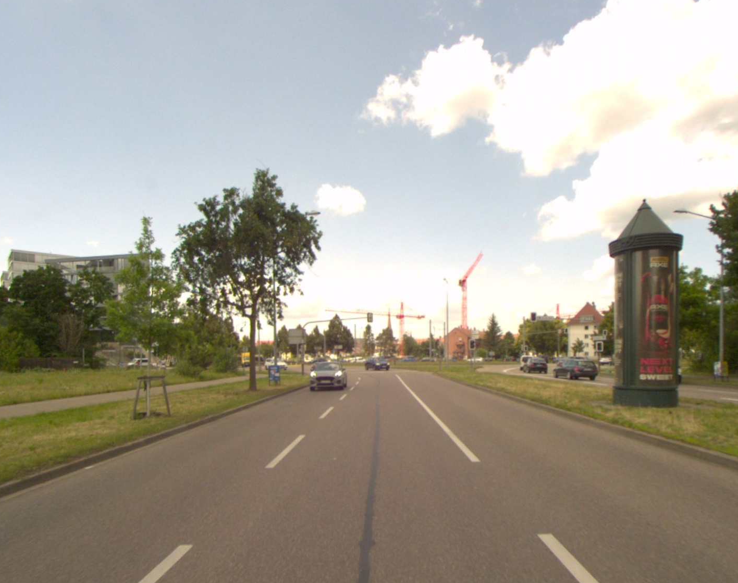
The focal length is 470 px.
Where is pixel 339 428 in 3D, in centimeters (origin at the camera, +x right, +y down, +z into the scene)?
(-72, 339, 1133)

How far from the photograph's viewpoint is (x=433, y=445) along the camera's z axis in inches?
341

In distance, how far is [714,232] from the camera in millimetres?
24819

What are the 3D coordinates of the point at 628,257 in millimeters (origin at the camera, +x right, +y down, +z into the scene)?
(6585, -806, 12185)

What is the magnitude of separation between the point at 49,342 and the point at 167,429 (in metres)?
68.9

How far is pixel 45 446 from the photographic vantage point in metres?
9.01

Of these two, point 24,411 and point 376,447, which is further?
point 24,411

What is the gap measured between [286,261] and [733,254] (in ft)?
71.9

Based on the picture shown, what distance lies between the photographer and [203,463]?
25.4ft

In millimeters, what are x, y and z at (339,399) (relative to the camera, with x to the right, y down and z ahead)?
(-1224, 4553, 19296)

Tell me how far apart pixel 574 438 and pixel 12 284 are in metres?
81.6

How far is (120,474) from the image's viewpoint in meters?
7.14

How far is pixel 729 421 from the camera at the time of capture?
9070 millimetres

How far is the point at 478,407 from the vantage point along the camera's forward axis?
1471 centimetres

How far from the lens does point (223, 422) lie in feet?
43.6

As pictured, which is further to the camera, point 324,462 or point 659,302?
point 659,302

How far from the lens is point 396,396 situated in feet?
66.1

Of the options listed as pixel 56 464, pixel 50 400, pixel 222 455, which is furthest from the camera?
pixel 50 400

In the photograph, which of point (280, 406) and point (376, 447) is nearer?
point (376, 447)

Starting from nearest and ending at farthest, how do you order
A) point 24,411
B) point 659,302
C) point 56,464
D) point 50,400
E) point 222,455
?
1. point 56,464
2. point 222,455
3. point 659,302
4. point 24,411
5. point 50,400

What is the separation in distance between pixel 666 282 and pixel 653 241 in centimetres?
105

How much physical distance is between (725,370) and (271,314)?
2625 centimetres

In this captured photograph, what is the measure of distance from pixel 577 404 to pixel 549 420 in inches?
46.6
